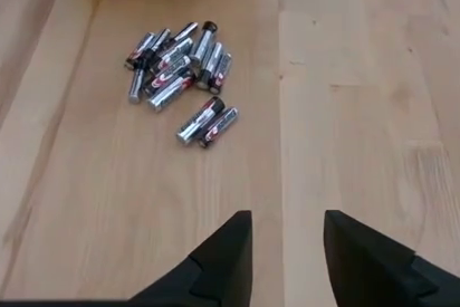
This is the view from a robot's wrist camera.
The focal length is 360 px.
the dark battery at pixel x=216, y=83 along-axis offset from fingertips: 9 in
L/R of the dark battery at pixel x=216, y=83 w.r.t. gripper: left
